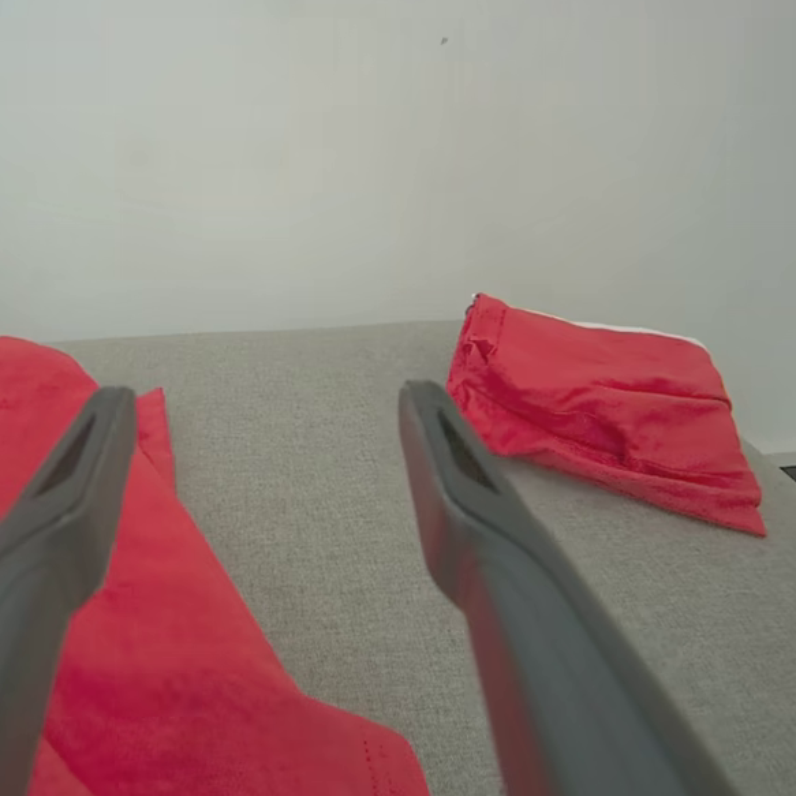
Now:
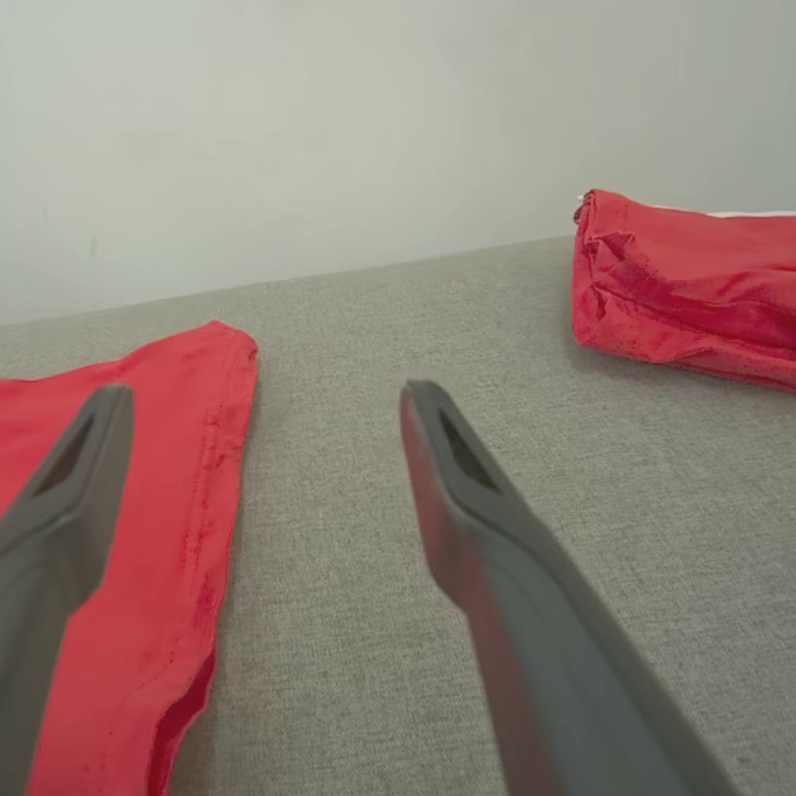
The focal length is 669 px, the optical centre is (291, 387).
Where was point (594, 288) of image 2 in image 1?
[464, 384]
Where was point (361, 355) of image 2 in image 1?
[265, 419]
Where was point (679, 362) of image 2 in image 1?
[522, 457]
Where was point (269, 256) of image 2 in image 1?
[204, 303]
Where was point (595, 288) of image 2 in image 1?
[465, 385]
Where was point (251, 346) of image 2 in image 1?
[173, 399]
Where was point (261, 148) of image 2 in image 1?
[206, 205]
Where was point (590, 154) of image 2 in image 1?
[500, 245]
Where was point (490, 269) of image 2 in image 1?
[393, 347]
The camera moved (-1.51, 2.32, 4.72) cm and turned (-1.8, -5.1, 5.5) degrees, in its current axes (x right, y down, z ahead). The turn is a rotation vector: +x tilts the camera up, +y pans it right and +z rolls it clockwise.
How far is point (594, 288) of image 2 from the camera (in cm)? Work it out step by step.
In image 1: (464, 384)
Lens distortion: small
Without the rotation = (464, 384) rotated by (1.8, 5.1, -5.5) degrees = (527, 343)
Parallax in x = 527 − 594 = -67 px
Pixels from centre = 527 − 291 = 236 px
Depth = (focal length × move right − pixels from centre × move ahead) / parallax = (669 × (-1.51) − 236 × 4.72) / (-67) = (-1010.19 − 1113.92) / (-67) = -2124.11 / (-67) = 31.7 cm
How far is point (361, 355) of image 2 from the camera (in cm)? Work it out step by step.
In image 1: (265, 419)
Lens distortion: small
Without the rotation = (265, 419) rotated by (1.8, 5.1, -5.5) degrees = (327, 397)
Parallax in y = 397 − 355 = 42 px
Pixels from centre = 397 − 387 = 10 px
Depth = (focal length × move down − pixels from centre × move ahead) / parallax = (669 × 2.32 − 10 × 4.72) / 42 = (1552.08 − 47.2) / 42 = 1504.88 / 42 = 35.8 cm
